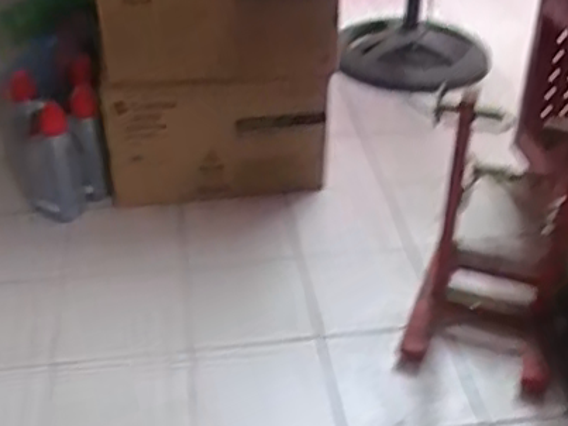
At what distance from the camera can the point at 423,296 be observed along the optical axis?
1.27 m

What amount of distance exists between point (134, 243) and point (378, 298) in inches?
18.07

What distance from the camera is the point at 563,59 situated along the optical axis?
60.59 inches

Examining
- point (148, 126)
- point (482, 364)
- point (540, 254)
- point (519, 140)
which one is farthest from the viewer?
point (519, 140)

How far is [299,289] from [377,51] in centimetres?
87.3

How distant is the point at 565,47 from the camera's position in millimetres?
1519

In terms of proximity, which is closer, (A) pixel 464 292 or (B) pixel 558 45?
(A) pixel 464 292

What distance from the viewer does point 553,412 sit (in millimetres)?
1145

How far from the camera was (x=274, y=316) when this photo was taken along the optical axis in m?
1.38

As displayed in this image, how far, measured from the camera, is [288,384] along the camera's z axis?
47.63 inches

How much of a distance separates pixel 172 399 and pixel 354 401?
27.9cm

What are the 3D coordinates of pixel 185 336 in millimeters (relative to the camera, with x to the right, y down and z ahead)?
(-171, 214, 1384)

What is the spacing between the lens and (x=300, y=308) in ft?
4.56

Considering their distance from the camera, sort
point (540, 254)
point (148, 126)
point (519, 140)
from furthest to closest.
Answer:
1. point (519, 140)
2. point (148, 126)
3. point (540, 254)

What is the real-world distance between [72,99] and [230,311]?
1.923ft

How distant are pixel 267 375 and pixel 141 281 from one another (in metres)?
0.30

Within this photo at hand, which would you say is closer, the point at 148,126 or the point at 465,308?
the point at 465,308

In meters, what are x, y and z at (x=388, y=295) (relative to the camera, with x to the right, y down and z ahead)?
(0.188, 0.149, 1.428)

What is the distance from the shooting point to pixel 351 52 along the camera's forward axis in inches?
80.09

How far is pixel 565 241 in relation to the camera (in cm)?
134.4

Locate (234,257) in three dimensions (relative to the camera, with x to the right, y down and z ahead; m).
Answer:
(-0.087, 0.079, 1.414)

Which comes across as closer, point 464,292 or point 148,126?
point 464,292

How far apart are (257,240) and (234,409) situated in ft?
1.18
